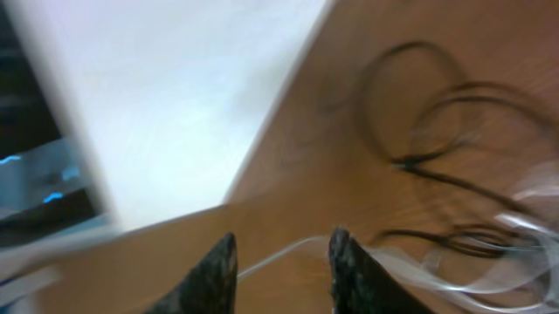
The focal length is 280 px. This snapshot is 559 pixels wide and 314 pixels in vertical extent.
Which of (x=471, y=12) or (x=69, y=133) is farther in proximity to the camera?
(x=69, y=133)

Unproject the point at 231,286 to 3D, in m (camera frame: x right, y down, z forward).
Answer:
(-0.014, 0.040, 0.087)

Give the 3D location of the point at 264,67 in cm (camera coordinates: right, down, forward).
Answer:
(-2.2, -14.9, 48.0)

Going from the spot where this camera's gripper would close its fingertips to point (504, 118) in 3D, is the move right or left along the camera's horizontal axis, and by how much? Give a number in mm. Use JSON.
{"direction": "right", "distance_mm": 211}

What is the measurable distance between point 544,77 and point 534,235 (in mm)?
140

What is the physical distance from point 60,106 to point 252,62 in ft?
0.941

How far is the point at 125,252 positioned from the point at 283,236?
0.529 meters

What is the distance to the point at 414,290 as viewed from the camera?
383 millimetres

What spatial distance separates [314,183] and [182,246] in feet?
2.004

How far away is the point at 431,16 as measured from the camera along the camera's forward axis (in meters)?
0.300

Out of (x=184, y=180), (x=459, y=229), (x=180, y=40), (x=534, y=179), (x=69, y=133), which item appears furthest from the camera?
(x=184, y=180)

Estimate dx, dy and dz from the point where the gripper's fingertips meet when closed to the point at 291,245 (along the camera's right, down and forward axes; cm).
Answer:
(3.4, 17.7, 57.1)

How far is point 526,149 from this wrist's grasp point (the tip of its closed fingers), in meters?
0.274

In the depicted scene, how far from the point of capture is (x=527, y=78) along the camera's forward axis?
0.240m

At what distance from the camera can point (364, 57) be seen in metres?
0.386

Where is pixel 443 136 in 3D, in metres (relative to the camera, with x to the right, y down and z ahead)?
(0.184, -0.021, 0.312)

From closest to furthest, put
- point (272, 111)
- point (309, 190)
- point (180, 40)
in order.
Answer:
1. point (180, 40)
2. point (309, 190)
3. point (272, 111)

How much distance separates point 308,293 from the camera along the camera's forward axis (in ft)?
2.084

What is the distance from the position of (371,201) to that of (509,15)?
268 millimetres

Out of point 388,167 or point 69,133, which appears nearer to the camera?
point 388,167

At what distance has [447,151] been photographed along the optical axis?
31.1 centimetres

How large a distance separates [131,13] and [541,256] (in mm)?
483

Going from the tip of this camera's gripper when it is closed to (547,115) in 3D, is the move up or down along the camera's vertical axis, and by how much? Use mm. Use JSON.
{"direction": "up", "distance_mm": 68}

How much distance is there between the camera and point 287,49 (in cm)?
46.3

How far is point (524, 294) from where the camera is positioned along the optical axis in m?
0.271

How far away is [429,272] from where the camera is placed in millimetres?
358
